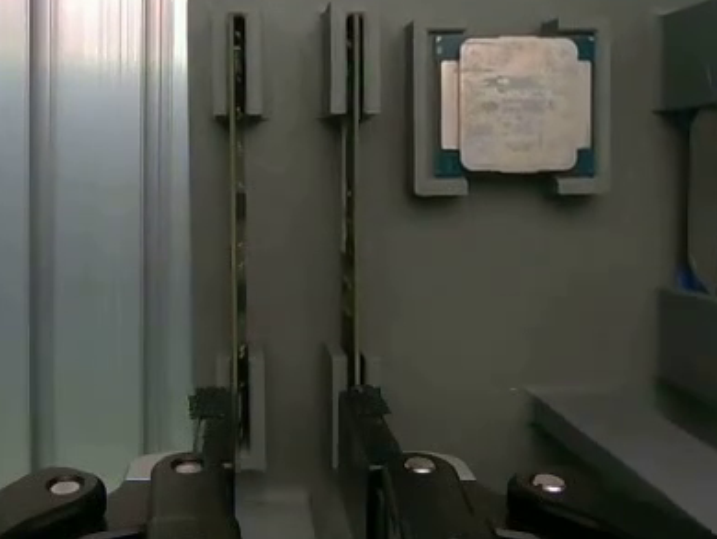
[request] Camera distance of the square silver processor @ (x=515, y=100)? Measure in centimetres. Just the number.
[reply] 23.1
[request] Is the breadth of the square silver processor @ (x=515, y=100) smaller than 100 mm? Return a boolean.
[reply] True
